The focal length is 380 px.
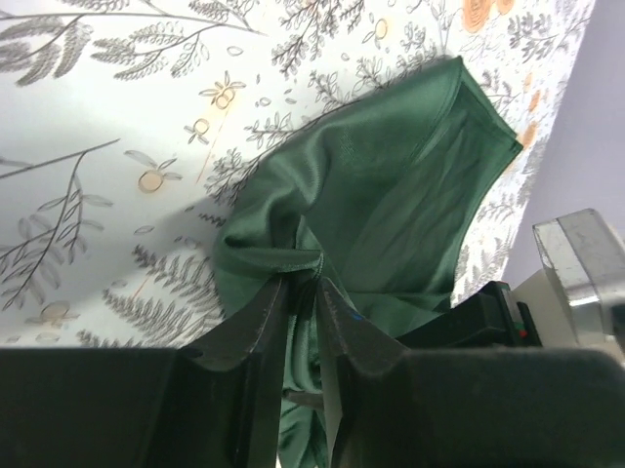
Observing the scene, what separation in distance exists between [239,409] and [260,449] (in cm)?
2.7

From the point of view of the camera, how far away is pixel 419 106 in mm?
216

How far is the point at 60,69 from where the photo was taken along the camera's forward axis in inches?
4.23

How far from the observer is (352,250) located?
24.3 cm

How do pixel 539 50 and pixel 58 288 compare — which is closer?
pixel 58 288

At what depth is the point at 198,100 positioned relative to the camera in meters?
0.139

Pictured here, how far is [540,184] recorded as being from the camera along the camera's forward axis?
1.658 feet

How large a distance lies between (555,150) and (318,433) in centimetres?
44.9

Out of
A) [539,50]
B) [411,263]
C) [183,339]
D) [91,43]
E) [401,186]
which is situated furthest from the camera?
[539,50]

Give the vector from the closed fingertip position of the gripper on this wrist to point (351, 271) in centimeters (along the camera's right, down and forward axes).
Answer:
(3.1, 0.4, 9.8)

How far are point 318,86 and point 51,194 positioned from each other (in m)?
0.117

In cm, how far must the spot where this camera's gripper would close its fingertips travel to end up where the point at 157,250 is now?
5.8

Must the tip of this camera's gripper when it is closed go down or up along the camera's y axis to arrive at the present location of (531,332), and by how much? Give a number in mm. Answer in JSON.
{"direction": "down", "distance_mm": 27}

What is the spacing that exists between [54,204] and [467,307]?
0.180 metres

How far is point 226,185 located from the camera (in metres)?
0.161

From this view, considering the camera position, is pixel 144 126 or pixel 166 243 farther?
pixel 166 243

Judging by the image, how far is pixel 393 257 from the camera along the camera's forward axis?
281 millimetres

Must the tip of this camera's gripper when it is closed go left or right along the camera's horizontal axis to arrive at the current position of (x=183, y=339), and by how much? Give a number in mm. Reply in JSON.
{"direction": "left", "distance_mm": 55}

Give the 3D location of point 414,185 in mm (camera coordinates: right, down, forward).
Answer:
(77, -36, 267)

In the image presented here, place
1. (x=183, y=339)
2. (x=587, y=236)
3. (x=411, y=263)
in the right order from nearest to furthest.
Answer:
1. (x=587, y=236)
2. (x=183, y=339)
3. (x=411, y=263)

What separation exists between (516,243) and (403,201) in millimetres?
351

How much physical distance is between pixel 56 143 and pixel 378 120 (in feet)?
0.481

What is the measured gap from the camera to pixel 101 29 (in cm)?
11.0

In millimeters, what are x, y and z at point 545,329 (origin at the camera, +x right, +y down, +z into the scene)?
(111, 42, 175)

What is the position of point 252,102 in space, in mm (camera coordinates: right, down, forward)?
(-21, -55, 155)

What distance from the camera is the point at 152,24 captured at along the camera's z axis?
0.391 feet

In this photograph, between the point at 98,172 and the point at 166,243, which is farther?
the point at 166,243
